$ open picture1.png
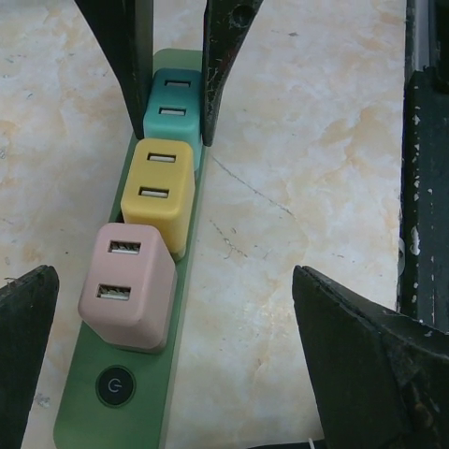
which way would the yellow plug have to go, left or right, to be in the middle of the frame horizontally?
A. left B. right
B.

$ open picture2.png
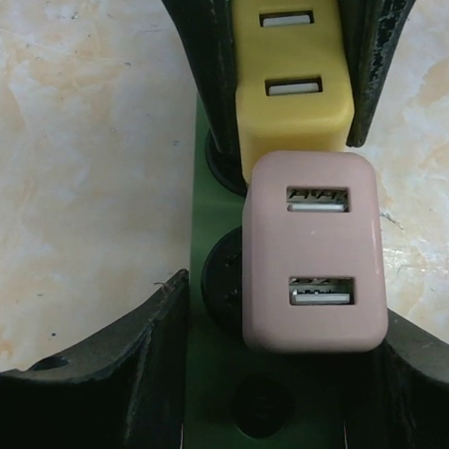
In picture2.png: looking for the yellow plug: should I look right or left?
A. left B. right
B.

